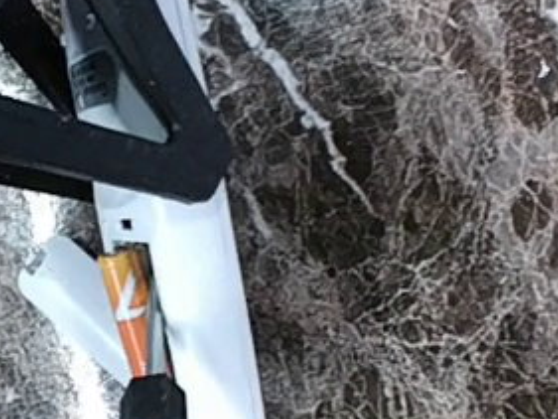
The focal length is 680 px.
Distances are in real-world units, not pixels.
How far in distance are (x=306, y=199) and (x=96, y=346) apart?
0.288ft

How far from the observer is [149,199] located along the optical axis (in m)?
0.151

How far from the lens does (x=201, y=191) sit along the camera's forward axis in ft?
0.473

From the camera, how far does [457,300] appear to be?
221 mm

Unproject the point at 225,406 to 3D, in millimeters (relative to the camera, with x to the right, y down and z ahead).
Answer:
(-12, 46, 157)

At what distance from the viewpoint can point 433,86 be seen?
22.5 centimetres

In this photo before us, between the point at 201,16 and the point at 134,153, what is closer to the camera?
the point at 134,153

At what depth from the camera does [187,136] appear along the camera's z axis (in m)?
0.140

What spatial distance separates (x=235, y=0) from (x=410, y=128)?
0.245 feet

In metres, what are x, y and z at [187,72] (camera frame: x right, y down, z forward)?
(-0.019, -0.028, 0.139)

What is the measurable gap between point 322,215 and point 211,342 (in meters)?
0.083

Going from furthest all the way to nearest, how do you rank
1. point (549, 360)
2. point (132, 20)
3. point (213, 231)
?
point (549, 360)
point (213, 231)
point (132, 20)

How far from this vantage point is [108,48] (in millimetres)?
146

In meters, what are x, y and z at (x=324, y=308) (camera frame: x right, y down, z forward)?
(0.015, 0.033, 0.225)

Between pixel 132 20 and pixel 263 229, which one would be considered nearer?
pixel 132 20

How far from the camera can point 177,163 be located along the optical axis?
0.457 ft

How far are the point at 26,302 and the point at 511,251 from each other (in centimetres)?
17.1

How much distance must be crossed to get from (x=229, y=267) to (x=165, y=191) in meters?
0.026

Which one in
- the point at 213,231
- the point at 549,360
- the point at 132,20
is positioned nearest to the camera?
the point at 132,20

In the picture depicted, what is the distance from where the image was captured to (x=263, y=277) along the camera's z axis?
227mm

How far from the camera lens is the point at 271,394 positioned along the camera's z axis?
0.739 ft

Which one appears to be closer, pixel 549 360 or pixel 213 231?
pixel 213 231

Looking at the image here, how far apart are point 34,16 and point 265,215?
9.9 centimetres
